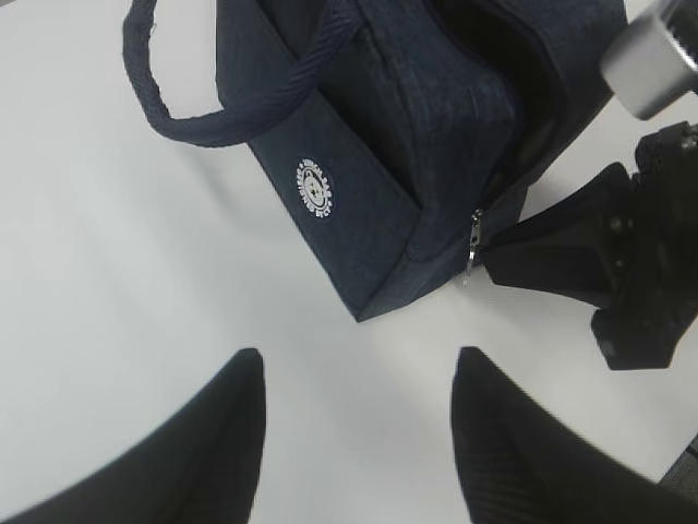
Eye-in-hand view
Query: Find the depth of the bag at column 371, row 143. A rough figure will do.
Result: 0.21 m
Query: How far off is the point at column 361, row 376 from whoever took this picture? A rough figure will do.
Result: 0.32 m
Query: depth of the point at column 3, row 403
A rough figure will do.
Result: 0.29 m
Query: Camera distance of the point at column 448, row 305? A rough figure will do.
Result: 0.34 m
